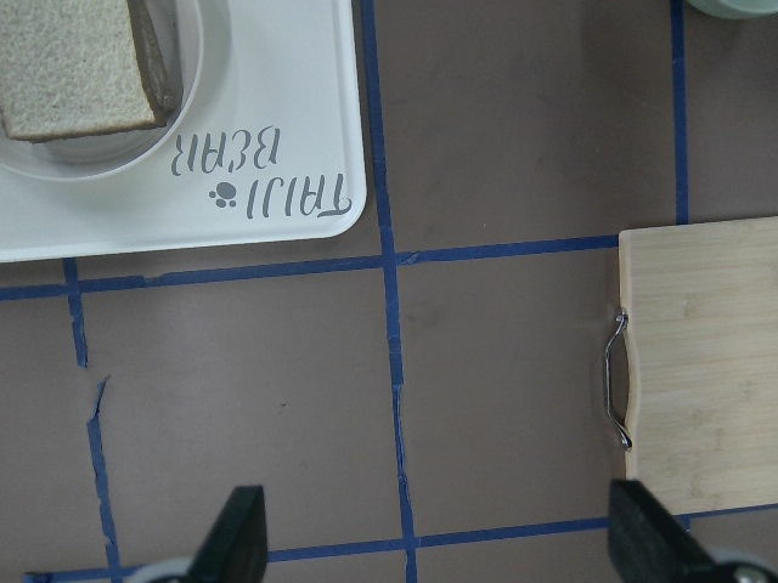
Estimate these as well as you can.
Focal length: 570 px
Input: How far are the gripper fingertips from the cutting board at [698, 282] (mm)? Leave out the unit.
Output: 372
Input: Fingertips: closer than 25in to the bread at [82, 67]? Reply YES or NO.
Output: YES
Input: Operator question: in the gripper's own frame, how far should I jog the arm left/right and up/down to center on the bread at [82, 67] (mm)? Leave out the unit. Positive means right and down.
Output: (-221, -184)
